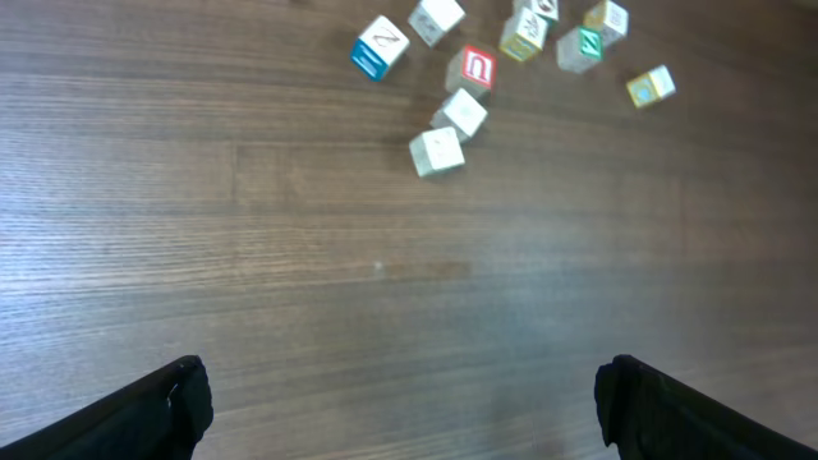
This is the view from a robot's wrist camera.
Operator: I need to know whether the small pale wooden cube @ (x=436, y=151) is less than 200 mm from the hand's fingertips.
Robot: No
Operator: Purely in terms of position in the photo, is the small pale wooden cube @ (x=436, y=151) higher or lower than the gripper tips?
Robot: Higher
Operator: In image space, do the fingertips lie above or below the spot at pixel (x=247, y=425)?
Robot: Above
